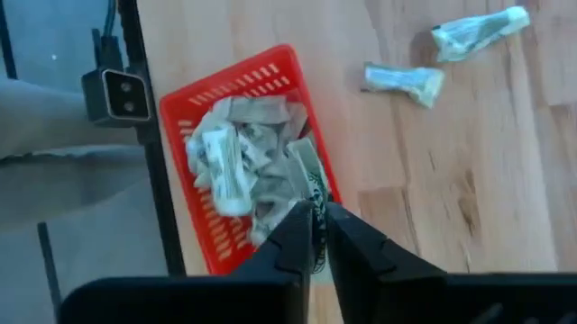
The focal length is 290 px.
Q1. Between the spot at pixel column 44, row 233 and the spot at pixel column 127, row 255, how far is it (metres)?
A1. around 0.61 meters

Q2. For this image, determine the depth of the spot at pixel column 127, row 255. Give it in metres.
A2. around 1.44 meters

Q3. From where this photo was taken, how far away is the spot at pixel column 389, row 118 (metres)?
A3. around 0.23 meters

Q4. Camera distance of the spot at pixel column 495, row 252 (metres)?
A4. around 0.22 meters

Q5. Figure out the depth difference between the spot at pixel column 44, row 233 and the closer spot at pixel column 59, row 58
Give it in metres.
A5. around 0.22 meters

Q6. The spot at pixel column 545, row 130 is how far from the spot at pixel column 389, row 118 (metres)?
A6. around 0.11 meters

